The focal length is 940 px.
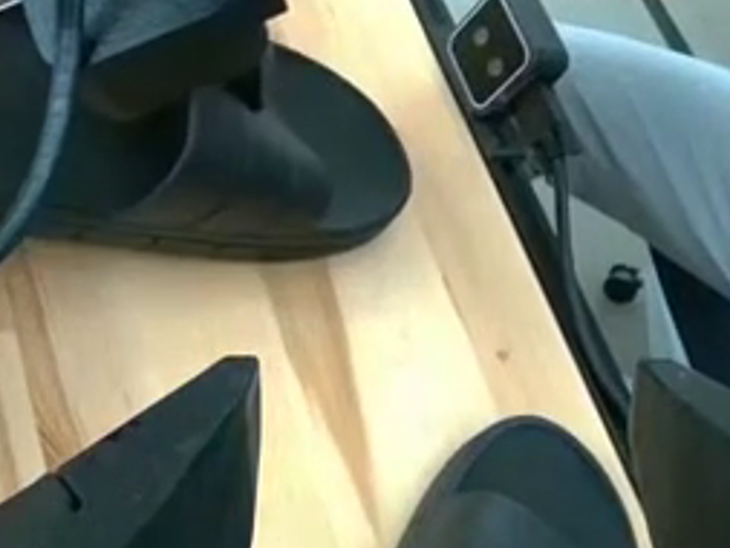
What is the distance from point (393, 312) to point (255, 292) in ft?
0.196

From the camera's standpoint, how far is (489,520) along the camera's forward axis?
1.038 ft

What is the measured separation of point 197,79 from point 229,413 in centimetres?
17.2

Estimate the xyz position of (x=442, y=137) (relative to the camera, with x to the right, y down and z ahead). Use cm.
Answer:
(3.8, -6.6, 44.8)

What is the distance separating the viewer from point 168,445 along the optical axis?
81 mm

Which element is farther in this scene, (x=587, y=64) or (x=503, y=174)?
(x=587, y=64)

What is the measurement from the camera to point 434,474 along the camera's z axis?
14.17 inches

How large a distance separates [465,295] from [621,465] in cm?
9.8

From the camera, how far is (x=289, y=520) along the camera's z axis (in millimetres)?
327

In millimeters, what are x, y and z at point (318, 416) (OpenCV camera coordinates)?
(-17, 53, 350)

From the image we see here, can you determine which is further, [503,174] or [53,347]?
[503,174]

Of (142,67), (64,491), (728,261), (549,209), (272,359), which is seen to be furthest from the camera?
(728,261)

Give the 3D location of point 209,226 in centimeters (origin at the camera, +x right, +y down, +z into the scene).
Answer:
(-5.5, -1.7, 33.1)

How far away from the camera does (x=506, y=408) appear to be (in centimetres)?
39.0

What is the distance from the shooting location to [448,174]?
43.7cm

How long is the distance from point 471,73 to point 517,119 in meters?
0.033

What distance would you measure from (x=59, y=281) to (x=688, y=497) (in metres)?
0.277

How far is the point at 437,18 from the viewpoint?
489mm

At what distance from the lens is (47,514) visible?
0.068m

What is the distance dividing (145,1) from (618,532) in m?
0.262

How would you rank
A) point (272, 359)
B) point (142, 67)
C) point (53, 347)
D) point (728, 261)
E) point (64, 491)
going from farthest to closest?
point (728, 261)
point (272, 359)
point (53, 347)
point (142, 67)
point (64, 491)

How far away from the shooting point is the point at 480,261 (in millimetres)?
422

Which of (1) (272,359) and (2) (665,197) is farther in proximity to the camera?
(2) (665,197)
